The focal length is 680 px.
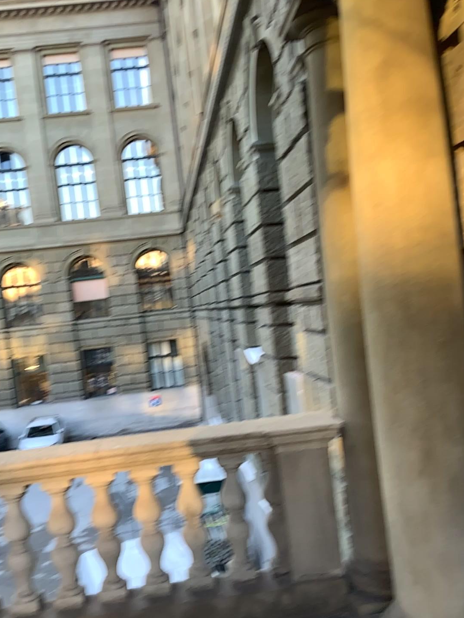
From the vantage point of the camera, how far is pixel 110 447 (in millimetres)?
3441

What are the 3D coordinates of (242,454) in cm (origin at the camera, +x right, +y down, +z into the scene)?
(5, 75, 348)

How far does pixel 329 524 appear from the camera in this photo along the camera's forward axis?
352 cm

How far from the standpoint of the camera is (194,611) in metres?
3.42

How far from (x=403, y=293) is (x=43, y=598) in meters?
2.36

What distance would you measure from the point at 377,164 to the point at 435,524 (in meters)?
1.49

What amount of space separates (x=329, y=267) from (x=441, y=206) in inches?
32.2

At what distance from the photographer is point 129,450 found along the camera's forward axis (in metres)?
3.41

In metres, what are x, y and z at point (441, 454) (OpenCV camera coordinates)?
(0.86, 0.59, 2.81)

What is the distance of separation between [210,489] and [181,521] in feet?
0.72

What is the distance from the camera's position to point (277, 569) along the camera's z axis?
349 centimetres

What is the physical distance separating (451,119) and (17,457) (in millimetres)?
2704

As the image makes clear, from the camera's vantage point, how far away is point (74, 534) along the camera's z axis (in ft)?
11.3

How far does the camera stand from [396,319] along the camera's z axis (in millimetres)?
2798

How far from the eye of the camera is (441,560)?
2.80 meters

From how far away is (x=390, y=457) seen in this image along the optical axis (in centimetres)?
285

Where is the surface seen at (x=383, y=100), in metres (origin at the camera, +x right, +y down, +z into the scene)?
(0.61, -0.84, 2.81)
